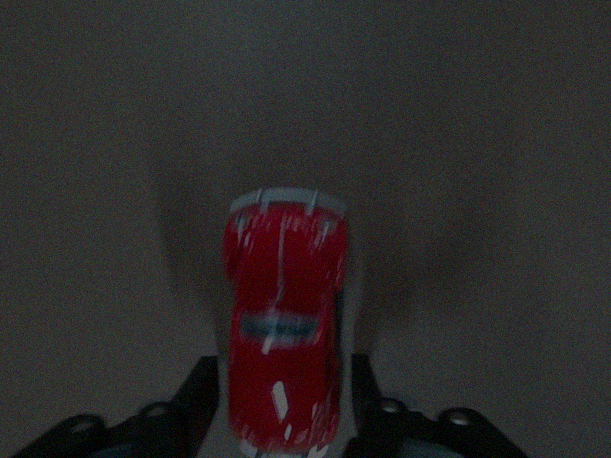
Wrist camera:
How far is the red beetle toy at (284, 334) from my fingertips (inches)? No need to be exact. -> 2 inches
